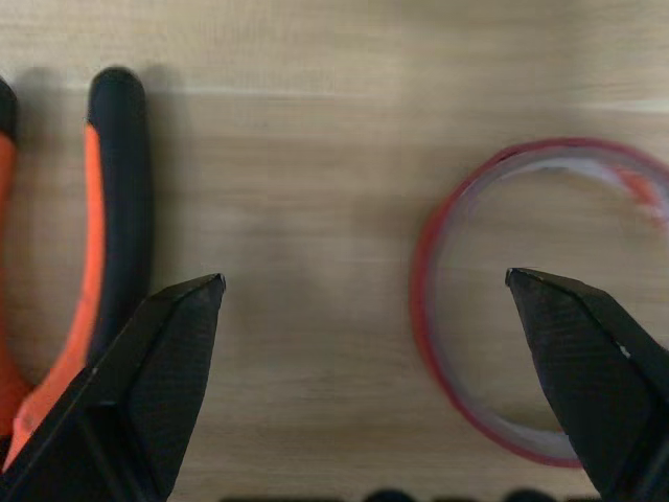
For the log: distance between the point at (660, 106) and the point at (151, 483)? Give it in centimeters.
17.5
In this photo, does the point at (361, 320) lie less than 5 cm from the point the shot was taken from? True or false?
False.
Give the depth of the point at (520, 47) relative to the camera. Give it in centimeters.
13.3
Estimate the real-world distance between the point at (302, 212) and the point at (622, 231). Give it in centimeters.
10.0
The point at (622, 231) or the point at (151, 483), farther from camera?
point at (622, 231)
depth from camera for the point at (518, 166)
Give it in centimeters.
12.7
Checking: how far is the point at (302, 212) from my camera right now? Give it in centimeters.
12.3
